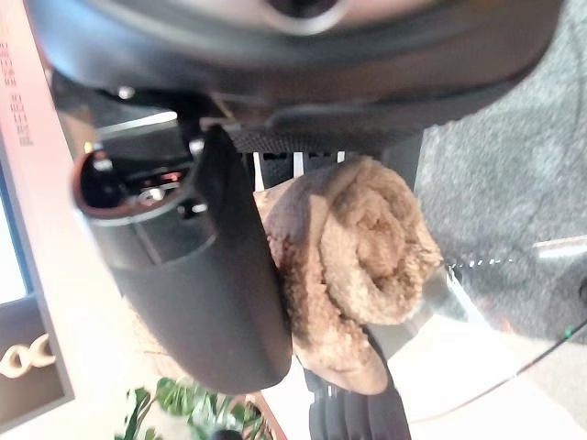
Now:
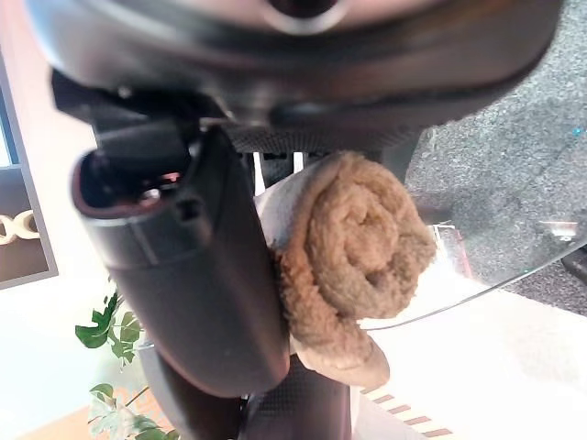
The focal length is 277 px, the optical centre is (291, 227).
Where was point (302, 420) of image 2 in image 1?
out of view
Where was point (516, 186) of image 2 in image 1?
[512, 235]
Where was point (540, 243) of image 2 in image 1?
[556, 285]
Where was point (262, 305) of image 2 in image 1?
on the gripper
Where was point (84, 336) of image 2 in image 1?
out of view
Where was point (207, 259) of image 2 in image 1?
on the gripper
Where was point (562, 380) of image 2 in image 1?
out of view
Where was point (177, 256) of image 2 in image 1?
on the gripper
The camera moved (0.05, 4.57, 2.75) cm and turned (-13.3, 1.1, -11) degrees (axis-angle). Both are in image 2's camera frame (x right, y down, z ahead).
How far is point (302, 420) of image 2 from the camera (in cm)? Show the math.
Same point in image 1: out of view, so can't triangulate
Estimated depth ≈ 15.2 cm
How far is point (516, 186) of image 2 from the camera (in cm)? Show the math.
Same point in image 1: (512, 235)
Lens distortion: small
Corrected for the turn = (512, 235) rotated by (13.3, -1.1, 11) degrees = (505, 212)
Disparity in y = 212 - 186 = 26 px
Pixels from centre = 212 - 227 = -15 px
Depth = (focal length · move down - pixels from centre · move ahead) / disparity = (277 · 4.57 - (-15) · 2.75) / 26 = (1265.89 - (-41.25)) / 26 = 1307.14 / 26 = 50.3 cm
